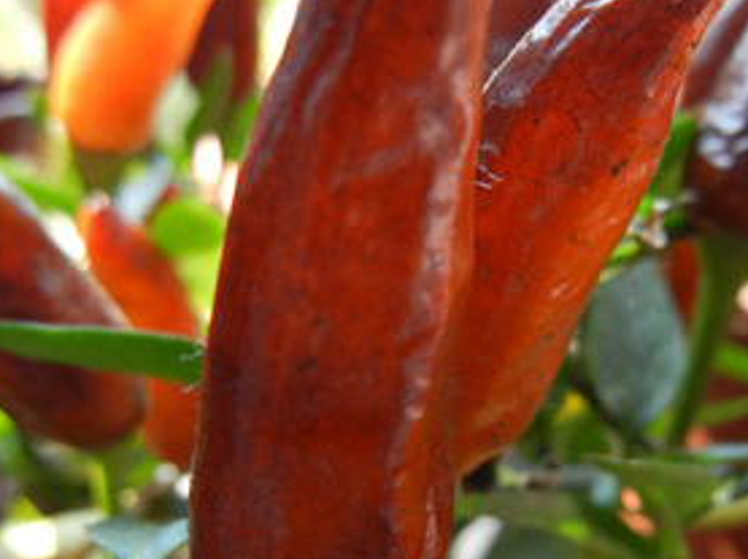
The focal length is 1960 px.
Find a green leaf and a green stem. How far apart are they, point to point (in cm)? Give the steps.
Green leaf: pixel (85, 347), depth: about 10.7 cm
Green stem: pixel (714, 317), depth: about 13.7 cm
Difference in the image plane: about 3.9 cm
Depth difference = 13.7 - 10.7 = 3.0 cm
Straight-line distance = sqrt(difference in the image plane^2 + depth difference^2) = sqrt(3.9^2 + 3.0^2) = 4.9 cm
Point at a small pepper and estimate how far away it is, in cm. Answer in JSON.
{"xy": [346, 279], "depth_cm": 9.0}
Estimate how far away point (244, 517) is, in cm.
9.4
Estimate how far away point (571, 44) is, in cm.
9.6
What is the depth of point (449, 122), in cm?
8.9
